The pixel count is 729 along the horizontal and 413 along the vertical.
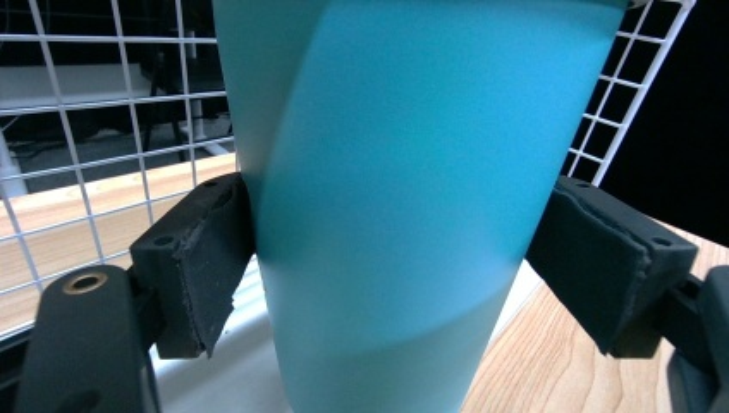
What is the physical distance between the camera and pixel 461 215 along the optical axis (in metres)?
0.065

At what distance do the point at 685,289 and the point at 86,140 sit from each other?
2.137 m

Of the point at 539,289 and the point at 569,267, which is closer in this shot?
the point at 569,267

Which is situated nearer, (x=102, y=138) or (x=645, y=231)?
(x=645, y=231)

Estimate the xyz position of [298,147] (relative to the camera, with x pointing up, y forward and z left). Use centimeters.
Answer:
(1.0, 6.2, 1.1)

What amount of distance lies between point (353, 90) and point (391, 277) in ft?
0.117

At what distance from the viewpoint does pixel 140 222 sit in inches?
10.22

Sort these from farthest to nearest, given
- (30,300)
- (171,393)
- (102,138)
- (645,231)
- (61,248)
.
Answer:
(102,138) → (61,248) → (30,300) → (171,393) → (645,231)

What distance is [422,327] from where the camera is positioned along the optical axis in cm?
8.0

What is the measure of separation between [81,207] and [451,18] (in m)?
0.306

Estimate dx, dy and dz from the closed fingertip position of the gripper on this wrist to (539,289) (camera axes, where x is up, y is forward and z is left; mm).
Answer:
(-63, 154, -118)

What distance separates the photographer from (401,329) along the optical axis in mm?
79

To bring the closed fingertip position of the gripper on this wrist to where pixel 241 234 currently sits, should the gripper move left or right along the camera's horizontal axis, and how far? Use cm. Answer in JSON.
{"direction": "left", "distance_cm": 3.5}

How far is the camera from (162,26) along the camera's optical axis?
137.3 cm

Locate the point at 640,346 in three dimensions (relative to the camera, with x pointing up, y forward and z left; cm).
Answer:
(-2.9, 7.7, -5.7)

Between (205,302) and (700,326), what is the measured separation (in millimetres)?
91

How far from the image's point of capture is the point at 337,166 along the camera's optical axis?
6.1 centimetres

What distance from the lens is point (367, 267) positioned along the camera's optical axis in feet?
0.231

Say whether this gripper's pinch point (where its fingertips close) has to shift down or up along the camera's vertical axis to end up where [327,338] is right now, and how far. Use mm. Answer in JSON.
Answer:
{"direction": "down", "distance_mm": 34}

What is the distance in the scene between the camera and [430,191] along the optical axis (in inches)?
2.40

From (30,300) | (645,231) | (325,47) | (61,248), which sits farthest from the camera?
(61,248)

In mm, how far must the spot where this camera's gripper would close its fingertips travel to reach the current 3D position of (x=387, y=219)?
44

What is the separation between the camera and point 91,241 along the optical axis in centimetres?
23.7

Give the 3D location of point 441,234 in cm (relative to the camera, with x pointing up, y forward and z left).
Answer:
(-0.5, 6.6, -1.4)

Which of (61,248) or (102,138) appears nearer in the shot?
(61,248)

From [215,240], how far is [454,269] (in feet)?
0.162

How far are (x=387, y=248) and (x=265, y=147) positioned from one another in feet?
0.094
